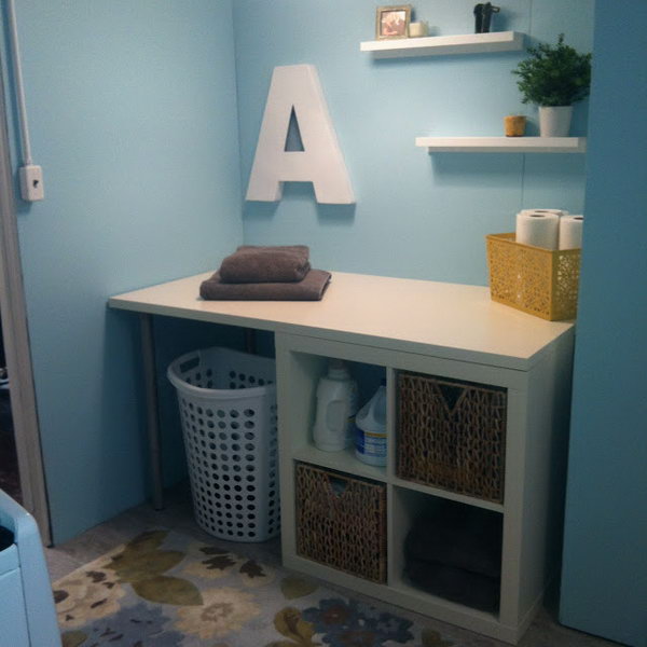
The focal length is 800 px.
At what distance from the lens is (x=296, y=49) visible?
265 centimetres

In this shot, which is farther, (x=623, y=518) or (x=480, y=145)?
(x=480, y=145)

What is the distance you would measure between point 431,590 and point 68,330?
1.25 m

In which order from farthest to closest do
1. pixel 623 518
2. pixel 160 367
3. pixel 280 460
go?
pixel 160 367 > pixel 280 460 > pixel 623 518

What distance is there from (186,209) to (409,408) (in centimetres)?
115

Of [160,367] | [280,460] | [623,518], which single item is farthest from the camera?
[160,367]

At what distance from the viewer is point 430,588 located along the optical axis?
6.75 ft

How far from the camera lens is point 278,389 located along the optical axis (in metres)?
2.15

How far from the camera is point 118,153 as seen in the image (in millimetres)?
2408

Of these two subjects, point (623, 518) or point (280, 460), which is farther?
point (280, 460)

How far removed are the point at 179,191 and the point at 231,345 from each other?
24.2 inches

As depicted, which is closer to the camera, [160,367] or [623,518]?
[623,518]

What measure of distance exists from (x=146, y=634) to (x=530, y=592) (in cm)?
96

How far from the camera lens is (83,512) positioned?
2.46m

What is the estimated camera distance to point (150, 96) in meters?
2.49

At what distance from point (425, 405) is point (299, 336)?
37 cm

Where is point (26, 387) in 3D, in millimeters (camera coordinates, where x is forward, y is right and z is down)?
(2256, -841, 182)

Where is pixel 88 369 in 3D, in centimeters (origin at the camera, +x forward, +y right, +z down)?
(241, -71, 14)

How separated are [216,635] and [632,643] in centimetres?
101

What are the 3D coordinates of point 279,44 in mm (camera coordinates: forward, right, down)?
(2676, -147, -936)

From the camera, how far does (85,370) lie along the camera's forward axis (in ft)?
7.89

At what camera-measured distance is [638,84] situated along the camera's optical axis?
64.1 inches

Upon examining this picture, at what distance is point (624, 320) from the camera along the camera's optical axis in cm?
174
